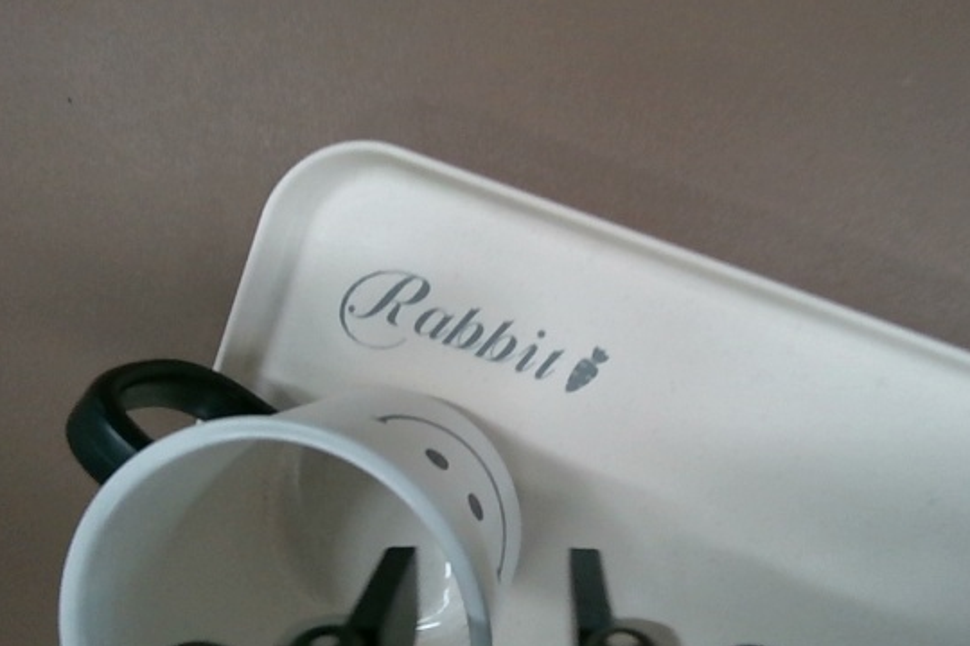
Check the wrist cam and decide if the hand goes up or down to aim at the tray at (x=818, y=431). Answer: In the picture, up.
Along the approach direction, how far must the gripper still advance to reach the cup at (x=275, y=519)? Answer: 6.4 cm.
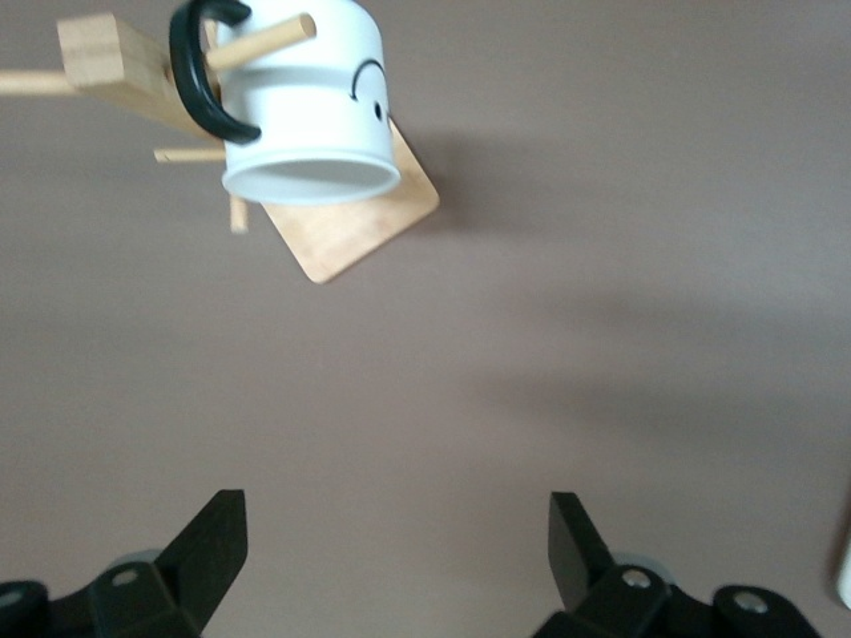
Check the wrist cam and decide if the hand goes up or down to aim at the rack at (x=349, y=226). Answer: In the picture, up.
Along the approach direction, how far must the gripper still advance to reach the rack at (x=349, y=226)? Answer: 38.1 cm.
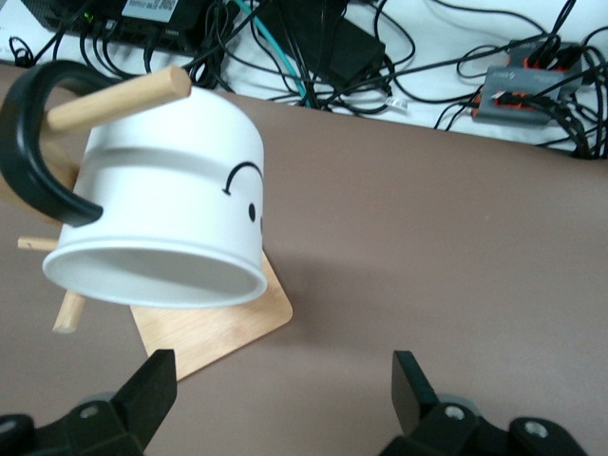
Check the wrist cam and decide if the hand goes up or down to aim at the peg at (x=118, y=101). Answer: In the picture, up.
